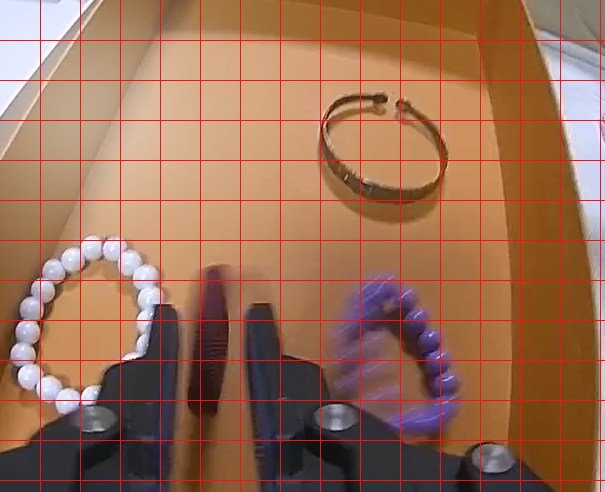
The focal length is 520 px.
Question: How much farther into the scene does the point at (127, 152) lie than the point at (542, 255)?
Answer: The gap is 3.6 centimetres.

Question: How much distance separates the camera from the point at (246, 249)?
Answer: I'd estimate 20.6 centimetres.

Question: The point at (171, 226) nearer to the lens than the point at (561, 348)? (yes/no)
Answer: no

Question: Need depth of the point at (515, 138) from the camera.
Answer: It's roughly 23.3 centimetres from the lens.

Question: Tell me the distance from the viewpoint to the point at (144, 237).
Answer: It's about 20.5 centimetres away.

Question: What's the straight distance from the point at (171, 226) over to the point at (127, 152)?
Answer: About 4.7 centimetres apart.

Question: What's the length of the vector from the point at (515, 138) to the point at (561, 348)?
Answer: I get 11.2 centimetres.

